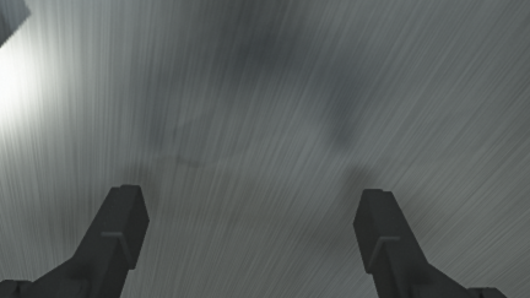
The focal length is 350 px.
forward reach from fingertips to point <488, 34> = 2.1cm.
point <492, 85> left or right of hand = Right.
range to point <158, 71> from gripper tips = 5.3cm.
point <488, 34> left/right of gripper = Right.
